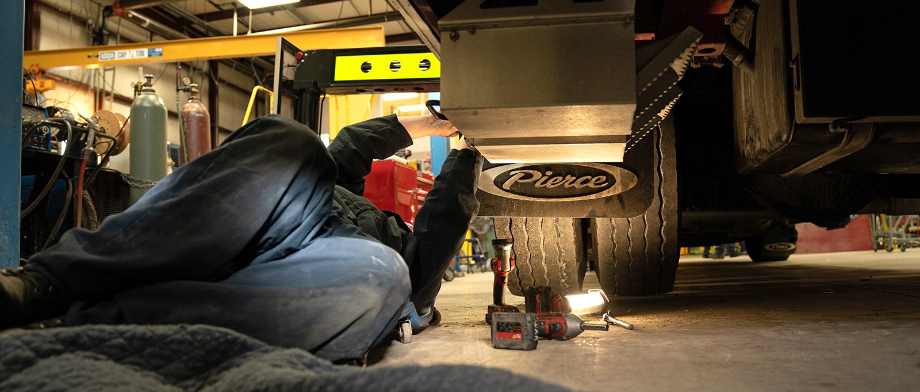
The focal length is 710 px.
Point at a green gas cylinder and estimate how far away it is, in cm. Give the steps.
Pixel: (146, 140)
Edges: (140, 198), (150, 75)
Apparent span = √((150 - 140)² + (198 - 75)²) = 123 px
Real span ≈ 77.3 cm
Distance from the camera = focal length · real span / apparent span = 710 · 77.3 / 123 = 446.2 cm
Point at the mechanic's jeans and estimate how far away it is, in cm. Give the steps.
Pixel: (239, 251)
Edges: (38, 254), (399, 257)
Apparent span = √((399 - 38)² + (257 - 254)²) = 361 px
Real span ≈ 90.8 cm
Distance from the camera = focal length · real span / apparent span = 710 · 90.8 / 361 = 178.6 cm
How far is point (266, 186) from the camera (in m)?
1.825
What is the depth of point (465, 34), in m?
1.862
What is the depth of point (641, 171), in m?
2.447
